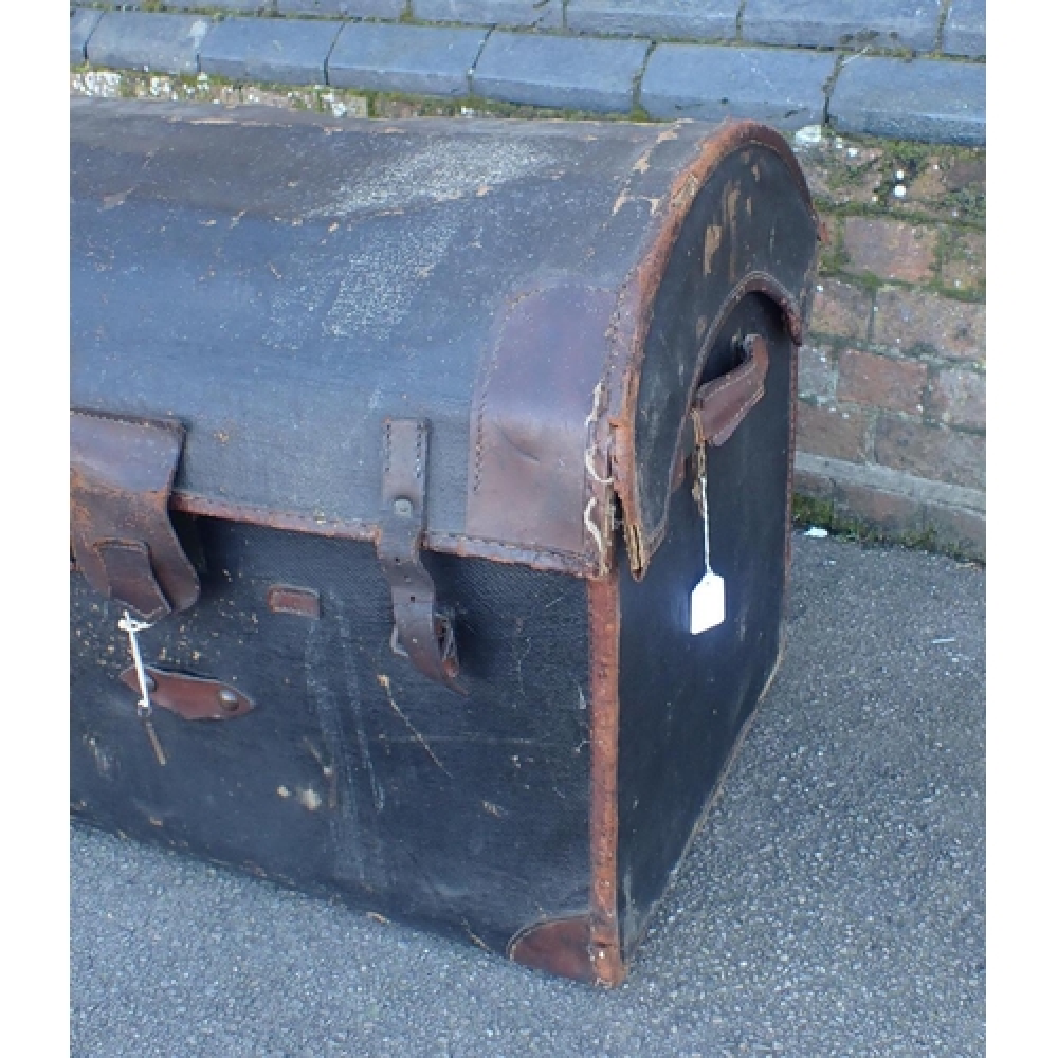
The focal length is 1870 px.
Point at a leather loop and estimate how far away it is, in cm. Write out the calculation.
Location: (405, 555)
Opposite edges: (394, 420), (430, 678)
Span in the image = sqrt((430 - 394)^2 + (678 - 420)^2) = 260 px
True span: about 18.8 cm
Distance = focal length * true span / span in the image = 1870 * 18.8 / 260 = 135.2 cm
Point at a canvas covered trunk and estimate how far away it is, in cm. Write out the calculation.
Location: (432, 500)
Opposite edges: (426, 119), (439, 925)
Span in the image = sqrt((439 - 426)^2 + (925 - 119)^2) = 806 px
True span: about 62.1 cm
Distance = focal length * true span / span in the image = 1870 * 62.1 / 806 = 144.1 cm
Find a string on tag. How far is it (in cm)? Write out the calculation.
Location: (712, 580)
Opposite edges: (701, 443), (707, 629)
Span in the image = sqrt((707 - 701)^2 + (629 - 443)^2) = 186 px
True span: about 14.9 cm
Distance = focal length * true span / span in the image = 1870 * 14.9 / 186 = 149.8 cm
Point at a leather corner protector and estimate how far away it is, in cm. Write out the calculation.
Location: (568, 951)
Opposite edges: (513, 938), (625, 968)
Span in the image = sqrt((625 - 513)^2 + (968 - 938)^2) = 116 px
True span: about 9.5 cm
Distance = focal length * true span / span in the image = 1870 * 9.5 / 116 = 153.1 cm
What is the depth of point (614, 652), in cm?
137.9
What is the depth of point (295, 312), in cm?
139.4
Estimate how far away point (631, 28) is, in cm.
204.5
